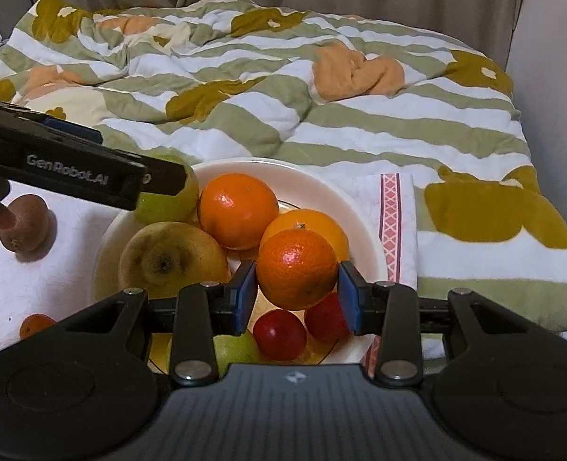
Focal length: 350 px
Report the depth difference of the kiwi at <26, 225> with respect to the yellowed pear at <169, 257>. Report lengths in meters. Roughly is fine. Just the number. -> 0.06
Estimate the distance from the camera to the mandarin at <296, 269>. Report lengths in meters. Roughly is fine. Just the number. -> 0.13
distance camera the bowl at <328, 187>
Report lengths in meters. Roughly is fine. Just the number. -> 0.26
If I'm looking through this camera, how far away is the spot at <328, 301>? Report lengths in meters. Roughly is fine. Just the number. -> 0.21
